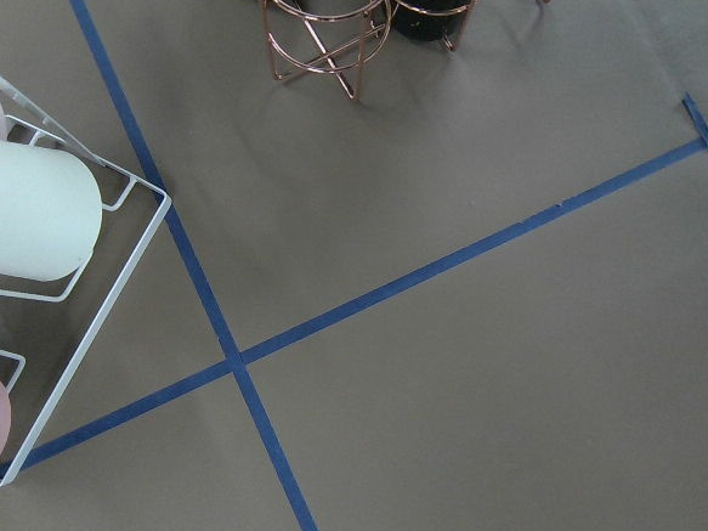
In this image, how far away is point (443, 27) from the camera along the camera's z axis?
0.427m

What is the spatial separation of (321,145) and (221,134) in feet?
0.245

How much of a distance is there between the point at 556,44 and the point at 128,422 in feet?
1.405

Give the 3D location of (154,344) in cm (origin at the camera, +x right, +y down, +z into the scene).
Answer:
(-14.0, 5.6, 39.6)

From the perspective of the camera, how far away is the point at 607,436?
1.316ft

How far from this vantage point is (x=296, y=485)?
386 millimetres

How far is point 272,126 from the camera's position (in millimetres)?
427

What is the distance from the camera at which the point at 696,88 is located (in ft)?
1.475

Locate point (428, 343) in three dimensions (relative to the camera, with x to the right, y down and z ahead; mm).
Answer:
(53, 56, 406)

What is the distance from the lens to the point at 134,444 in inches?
15.14

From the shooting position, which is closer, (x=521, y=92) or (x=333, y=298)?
(x=333, y=298)

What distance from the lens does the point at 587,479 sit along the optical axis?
0.396 metres

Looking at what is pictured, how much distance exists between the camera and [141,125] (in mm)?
422

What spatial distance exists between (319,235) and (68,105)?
0.694 feet

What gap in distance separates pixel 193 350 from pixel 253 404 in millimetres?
56

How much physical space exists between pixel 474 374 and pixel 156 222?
0.254 m

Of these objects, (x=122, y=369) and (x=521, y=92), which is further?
(x=521, y=92)

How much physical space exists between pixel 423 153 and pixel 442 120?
30 millimetres

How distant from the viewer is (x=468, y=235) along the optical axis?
16.57 inches

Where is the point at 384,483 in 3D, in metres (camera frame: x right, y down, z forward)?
(0.021, 0.151, 0.389)

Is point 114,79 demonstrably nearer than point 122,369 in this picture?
No
